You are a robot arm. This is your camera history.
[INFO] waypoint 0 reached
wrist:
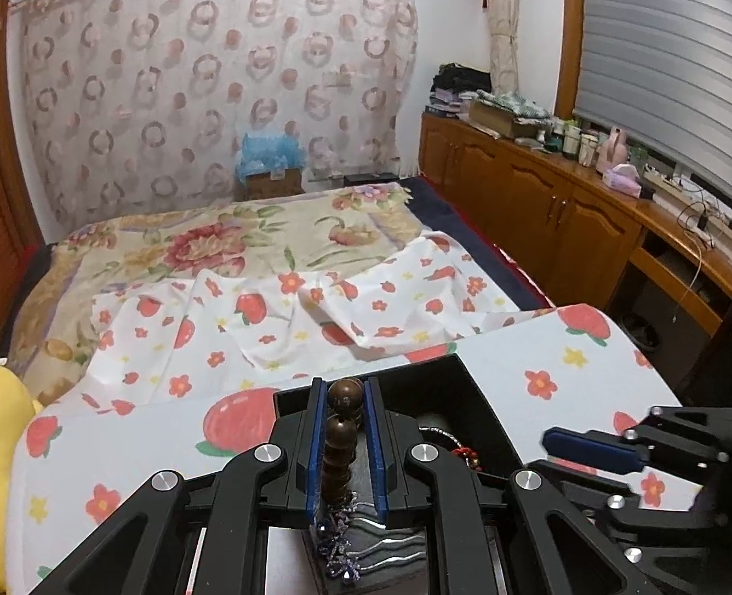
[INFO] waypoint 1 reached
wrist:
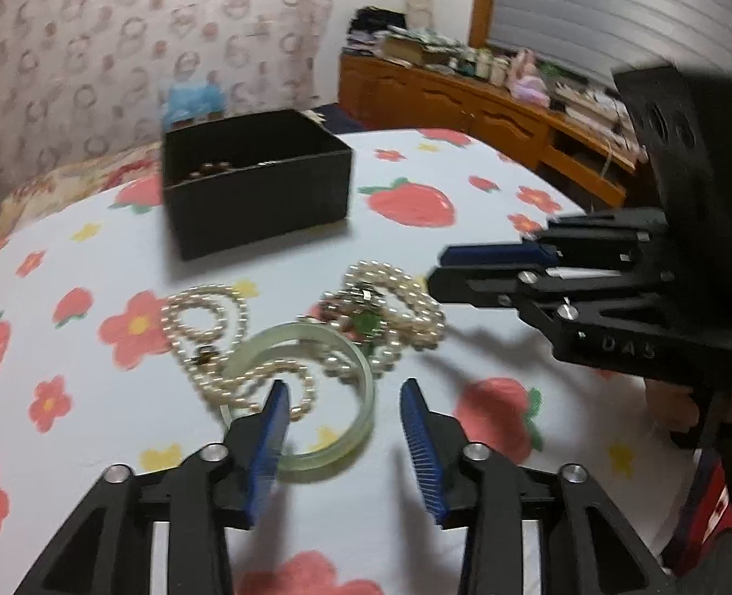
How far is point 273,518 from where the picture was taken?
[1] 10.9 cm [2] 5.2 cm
1
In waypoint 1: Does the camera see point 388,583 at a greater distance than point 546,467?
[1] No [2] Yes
1
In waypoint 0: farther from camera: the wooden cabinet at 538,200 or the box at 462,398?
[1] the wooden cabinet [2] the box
1
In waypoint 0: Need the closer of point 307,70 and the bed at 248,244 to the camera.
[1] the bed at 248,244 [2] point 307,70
1
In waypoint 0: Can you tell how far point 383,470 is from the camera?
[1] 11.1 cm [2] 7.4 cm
2
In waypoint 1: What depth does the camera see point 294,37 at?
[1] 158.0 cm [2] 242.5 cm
1
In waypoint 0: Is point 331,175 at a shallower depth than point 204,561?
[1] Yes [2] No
2
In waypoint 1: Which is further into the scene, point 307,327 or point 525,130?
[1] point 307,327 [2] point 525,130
2
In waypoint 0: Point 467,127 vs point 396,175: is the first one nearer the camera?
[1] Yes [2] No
1
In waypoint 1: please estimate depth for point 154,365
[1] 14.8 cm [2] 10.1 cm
1
